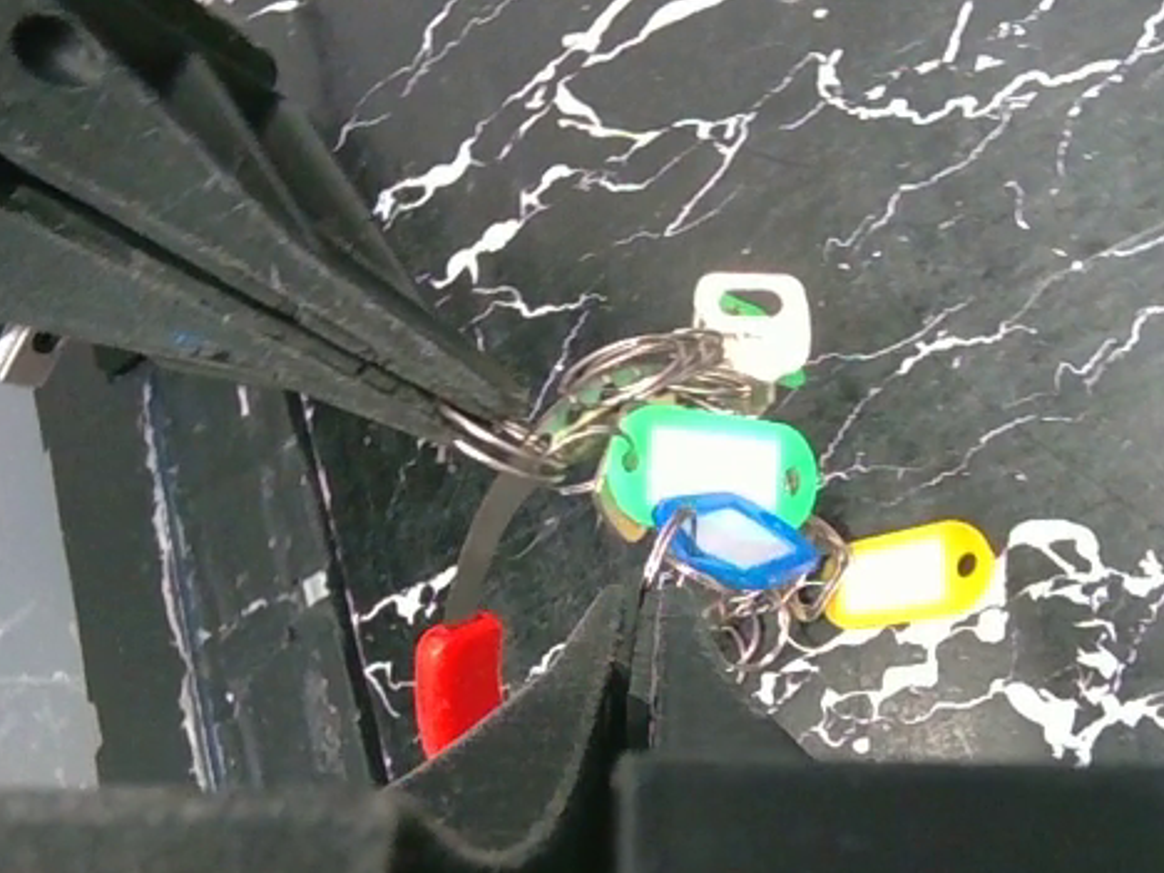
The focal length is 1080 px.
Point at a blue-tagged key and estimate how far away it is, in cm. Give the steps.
Location: (737, 545)
Endpoints: (714, 581), (753, 503)
Apparent size = sqrt((753 - 714)**2 + (581 - 503)**2) = 87 px
Actual size ~ 1.6 cm
Depth = focal length * actual size / apparent size = 1080 * 1.6 / 87 = 19.9 cm
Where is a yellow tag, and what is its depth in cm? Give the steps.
Location: (919, 568)
Endpoints: (840, 582), (993, 563)
Apparent size = sqrt((993 - 840)**2 + (582 - 563)**2) = 154 px
Actual size ~ 3.6 cm
Depth = focal length * actual size / apparent size = 1080 * 3.6 / 154 = 25.2 cm
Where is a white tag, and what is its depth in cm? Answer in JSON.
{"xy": [764, 339], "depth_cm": 21.3}
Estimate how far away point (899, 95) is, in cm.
28.6
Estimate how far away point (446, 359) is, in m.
0.17
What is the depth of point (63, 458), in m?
0.42
